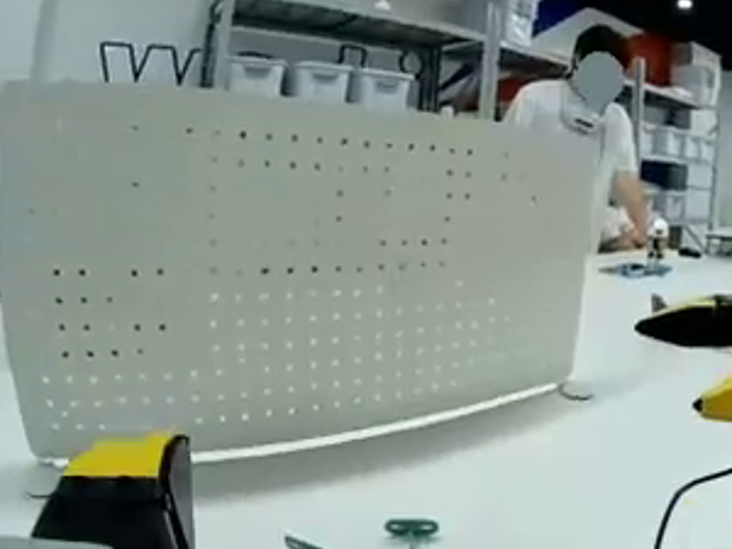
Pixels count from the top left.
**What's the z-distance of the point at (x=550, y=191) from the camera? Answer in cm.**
63.3 cm

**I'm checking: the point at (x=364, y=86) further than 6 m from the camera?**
nope

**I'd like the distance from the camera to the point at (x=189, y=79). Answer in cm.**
259.1 cm

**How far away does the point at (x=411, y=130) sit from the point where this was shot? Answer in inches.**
20.9 in

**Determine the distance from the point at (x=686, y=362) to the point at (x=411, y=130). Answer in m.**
0.645 m

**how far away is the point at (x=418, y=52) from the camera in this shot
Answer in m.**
3.144 m

